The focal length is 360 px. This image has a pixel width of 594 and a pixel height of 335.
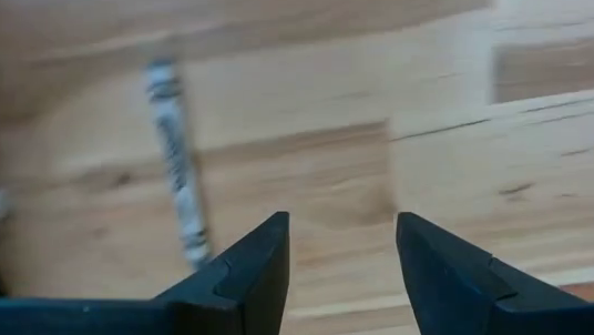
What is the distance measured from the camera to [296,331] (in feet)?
0.571

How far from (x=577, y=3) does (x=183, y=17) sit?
0.447 ft

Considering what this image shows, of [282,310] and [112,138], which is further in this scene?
[112,138]

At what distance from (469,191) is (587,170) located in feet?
0.155

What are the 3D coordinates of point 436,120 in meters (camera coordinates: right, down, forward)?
(0.053, -0.018, 0.134)

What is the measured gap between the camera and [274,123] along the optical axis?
0.139 metres

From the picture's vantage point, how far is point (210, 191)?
0.150 m

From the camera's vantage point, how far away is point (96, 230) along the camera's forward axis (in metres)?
0.161

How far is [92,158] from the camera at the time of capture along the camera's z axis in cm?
14.9

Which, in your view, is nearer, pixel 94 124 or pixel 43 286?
pixel 94 124

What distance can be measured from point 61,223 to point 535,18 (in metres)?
0.205

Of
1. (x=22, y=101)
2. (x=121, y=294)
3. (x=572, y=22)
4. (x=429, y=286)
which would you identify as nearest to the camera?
(x=429, y=286)

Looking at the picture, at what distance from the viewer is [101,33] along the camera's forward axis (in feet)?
0.432

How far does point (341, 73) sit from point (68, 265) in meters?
0.150

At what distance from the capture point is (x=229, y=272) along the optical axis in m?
0.068

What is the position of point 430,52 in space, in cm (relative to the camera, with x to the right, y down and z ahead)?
(4.8, -4.1, 12.6)

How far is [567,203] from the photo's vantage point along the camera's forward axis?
0.142 m

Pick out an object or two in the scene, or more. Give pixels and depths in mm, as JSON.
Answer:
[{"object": "grey crayon", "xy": [175, 165], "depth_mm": 147}]
